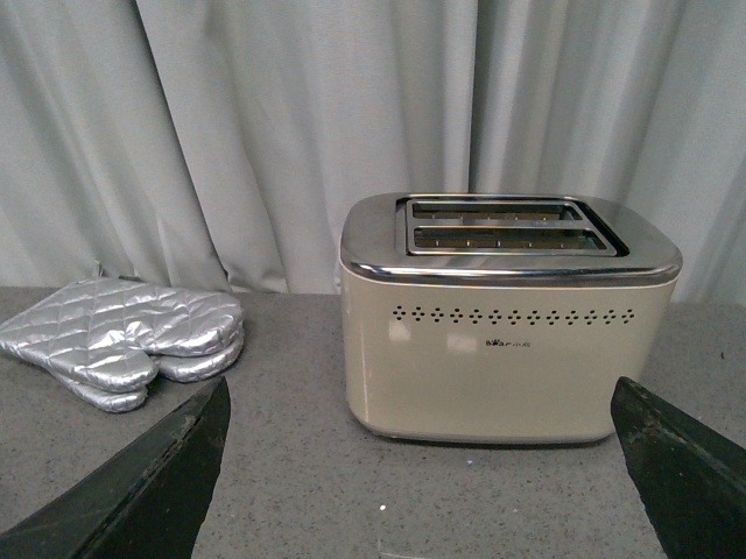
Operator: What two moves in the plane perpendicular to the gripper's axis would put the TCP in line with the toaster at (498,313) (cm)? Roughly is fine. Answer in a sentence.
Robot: To center the toaster at (498,313) on the tool axis, the gripper moves 8 cm right and 11 cm down.
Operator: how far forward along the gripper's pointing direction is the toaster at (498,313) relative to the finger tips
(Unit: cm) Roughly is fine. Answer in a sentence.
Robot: In the pointing direction, the distance still to close between the jaws and the toaster at (498,313) is 19 cm.
